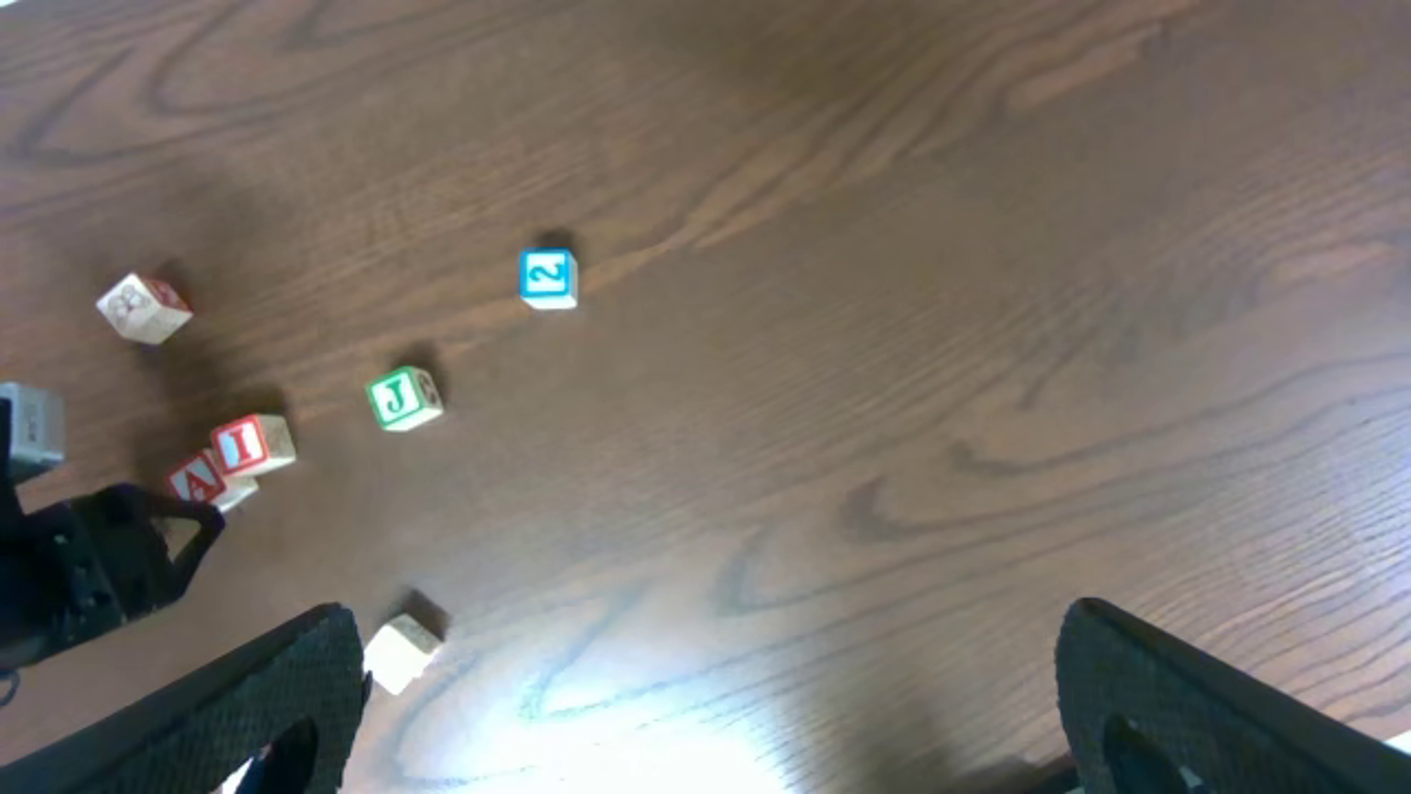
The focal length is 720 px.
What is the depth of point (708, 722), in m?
0.440
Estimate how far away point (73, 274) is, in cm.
46.9
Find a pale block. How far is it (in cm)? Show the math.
Pixel: (252, 442)
Edges: (243, 417), (261, 472)
Span in the image = √((261 - 243)² + (472 - 417)²) = 58 px
Real span ≈ 3.5 cm
Depth = focal length × real span / span in the image = 720 × 3.5 / 58 = 43.4 cm
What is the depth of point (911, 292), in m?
0.459
